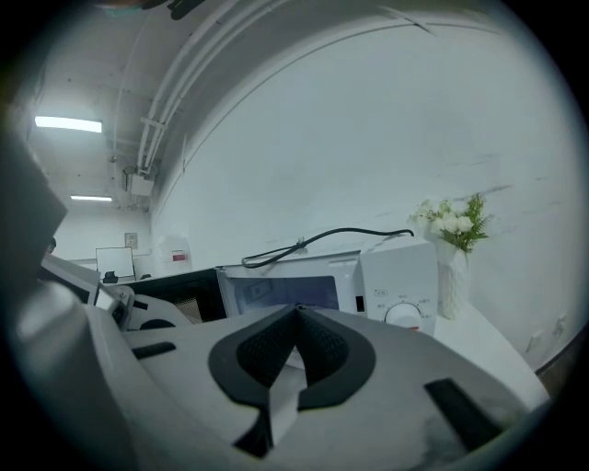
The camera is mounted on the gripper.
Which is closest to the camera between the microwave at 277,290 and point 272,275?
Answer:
point 272,275
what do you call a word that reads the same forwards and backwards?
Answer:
it's called a palindrome.
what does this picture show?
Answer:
it's a fisheye shot from a gripper facing a white microwave, with a vase of flowers beside it in a white-walled room.
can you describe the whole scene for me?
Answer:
a wide fisheye view shows a gripper with dark, pointed fingers in front of a white microwave with a black cable lying on top. a white textured vase of white flowers and greenery stands to the right, against a plain white wall. pipes and bright ceiling lights can be seen at the upper left.
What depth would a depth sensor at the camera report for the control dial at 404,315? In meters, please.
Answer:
0.115 m
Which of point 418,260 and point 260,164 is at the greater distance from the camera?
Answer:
point 260,164
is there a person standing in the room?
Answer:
no, there's nobody to be seen in the room.
